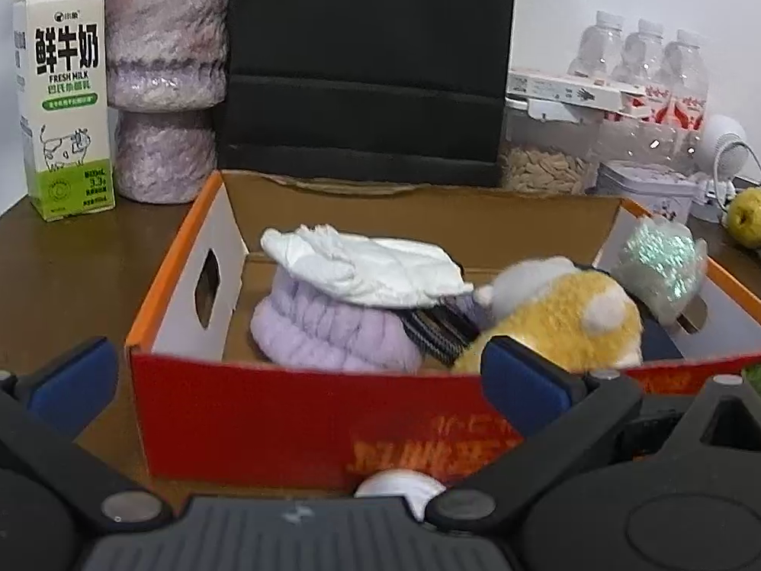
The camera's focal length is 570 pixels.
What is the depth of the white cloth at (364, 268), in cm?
30.5
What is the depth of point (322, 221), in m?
0.418
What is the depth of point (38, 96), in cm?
44.2
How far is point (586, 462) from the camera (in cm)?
7.0
